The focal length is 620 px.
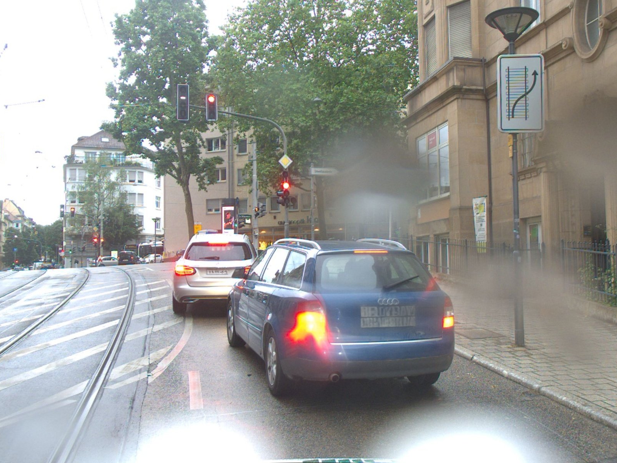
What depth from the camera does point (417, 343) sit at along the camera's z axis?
17.7 ft

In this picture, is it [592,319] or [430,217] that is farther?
[430,217]

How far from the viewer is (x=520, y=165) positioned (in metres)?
16.6

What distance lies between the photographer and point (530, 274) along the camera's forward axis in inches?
644

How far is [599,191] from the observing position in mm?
14041

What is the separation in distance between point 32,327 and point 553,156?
11170 millimetres

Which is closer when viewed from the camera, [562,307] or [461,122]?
[562,307]

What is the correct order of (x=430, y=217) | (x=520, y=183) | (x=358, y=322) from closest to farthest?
(x=358, y=322) < (x=520, y=183) < (x=430, y=217)

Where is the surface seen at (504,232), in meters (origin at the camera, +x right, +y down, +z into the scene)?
(5.49, 0.02, 17.38)

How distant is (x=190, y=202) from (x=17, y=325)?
42.8m

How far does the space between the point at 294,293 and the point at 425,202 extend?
600 inches

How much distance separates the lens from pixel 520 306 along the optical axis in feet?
38.6

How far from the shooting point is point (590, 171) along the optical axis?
45.2 ft

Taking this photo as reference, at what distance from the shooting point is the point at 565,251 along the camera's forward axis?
463 inches

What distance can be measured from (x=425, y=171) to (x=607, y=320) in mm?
11835

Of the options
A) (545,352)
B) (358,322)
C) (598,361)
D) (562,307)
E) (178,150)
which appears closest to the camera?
(358,322)

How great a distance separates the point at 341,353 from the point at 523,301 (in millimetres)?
8632

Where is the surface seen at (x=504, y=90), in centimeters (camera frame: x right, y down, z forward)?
(264, -180, 831)

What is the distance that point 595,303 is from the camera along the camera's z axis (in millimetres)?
10462

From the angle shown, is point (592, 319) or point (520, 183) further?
point (520, 183)

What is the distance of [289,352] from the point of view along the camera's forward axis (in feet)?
18.4

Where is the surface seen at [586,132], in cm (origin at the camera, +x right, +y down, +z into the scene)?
(610, -208, 1356)

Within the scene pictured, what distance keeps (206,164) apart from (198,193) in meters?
11.3
